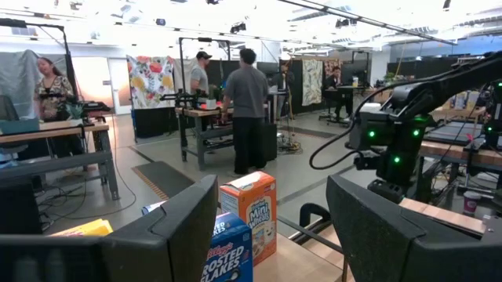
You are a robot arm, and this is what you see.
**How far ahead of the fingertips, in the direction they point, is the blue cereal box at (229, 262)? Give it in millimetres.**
93 mm.

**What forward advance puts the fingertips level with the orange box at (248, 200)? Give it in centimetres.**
19 cm.

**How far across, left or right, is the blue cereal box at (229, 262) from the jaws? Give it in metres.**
Left by 0.03 m.

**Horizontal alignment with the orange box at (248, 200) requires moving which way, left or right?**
Left.

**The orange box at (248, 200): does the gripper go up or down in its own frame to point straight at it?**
Down.

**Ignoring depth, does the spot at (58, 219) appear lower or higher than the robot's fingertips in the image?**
Lower.

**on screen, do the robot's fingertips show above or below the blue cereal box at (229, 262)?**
Above.

